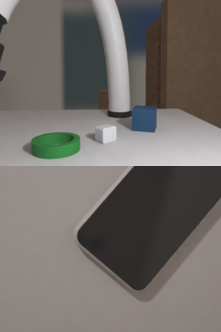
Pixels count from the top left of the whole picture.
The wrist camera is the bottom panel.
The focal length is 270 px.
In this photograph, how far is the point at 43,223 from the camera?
200 mm

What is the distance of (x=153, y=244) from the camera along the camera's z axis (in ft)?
0.71

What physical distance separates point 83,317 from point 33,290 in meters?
0.04

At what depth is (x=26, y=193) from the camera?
19.3 centimetres

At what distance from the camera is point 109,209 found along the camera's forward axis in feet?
0.66

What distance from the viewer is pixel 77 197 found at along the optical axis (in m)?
0.20

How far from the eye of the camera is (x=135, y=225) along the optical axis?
0.687ft

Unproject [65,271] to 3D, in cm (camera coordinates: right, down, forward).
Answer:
(-3.4, 1.7, 21.0)

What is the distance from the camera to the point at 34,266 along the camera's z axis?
0.667ft

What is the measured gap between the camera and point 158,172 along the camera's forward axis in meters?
0.21

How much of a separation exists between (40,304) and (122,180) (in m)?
0.11

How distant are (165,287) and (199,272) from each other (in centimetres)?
3.4

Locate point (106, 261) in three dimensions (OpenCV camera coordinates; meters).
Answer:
(-0.003, 0.009, 0.208)
